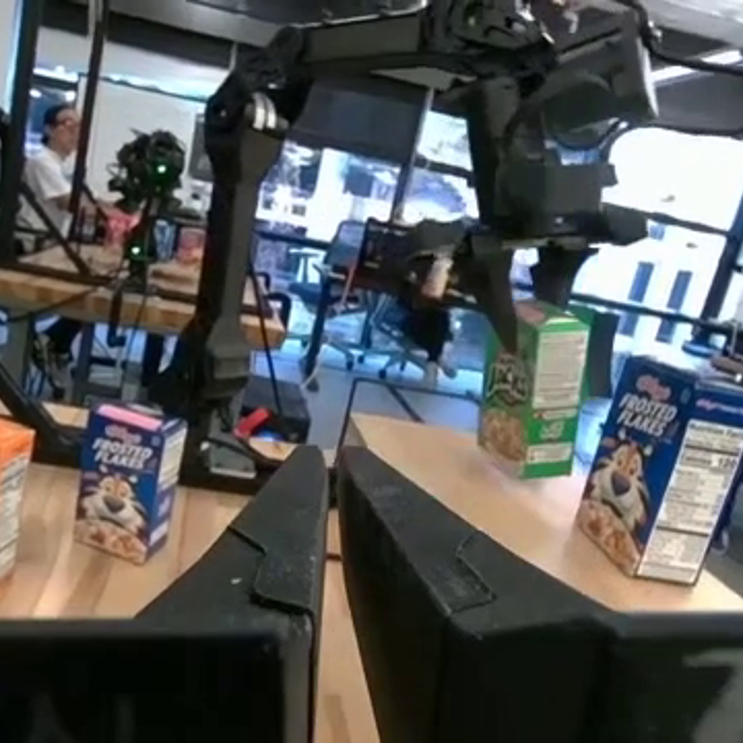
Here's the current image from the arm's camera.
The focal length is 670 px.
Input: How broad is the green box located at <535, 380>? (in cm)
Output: ~8 centimeters.
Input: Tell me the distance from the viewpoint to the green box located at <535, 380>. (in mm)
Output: ~503 millimeters.
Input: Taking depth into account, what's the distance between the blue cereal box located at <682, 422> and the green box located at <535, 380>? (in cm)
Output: ~14 centimeters.
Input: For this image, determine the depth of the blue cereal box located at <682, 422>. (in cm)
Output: ~37 centimeters.
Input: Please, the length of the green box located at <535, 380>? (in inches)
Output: ~5 inches.
